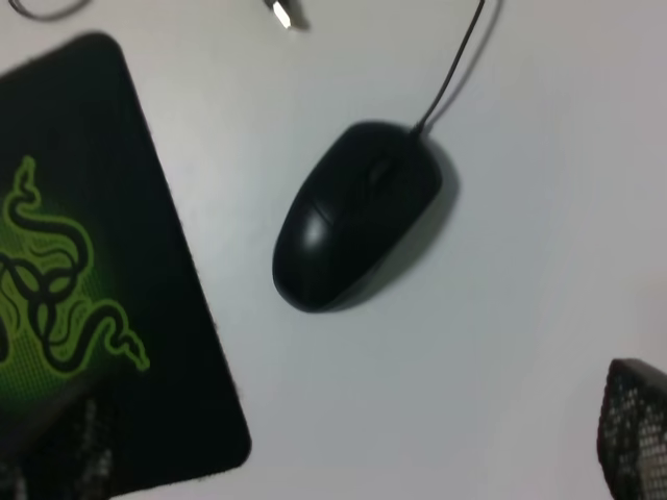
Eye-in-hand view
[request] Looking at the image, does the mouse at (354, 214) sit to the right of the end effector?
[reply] Yes.
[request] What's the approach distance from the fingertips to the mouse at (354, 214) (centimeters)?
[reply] I'd say 19.6 centimeters.
